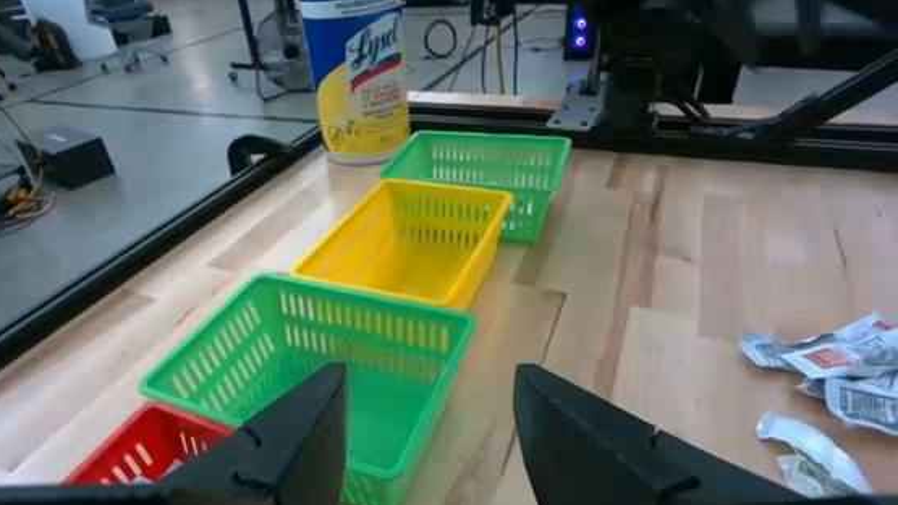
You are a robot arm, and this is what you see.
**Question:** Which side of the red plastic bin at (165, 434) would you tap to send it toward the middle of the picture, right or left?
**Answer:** left

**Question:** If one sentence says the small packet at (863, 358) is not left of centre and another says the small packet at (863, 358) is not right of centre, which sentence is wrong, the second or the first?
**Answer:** the second

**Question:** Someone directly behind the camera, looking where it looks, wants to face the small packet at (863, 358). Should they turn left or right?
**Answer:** right

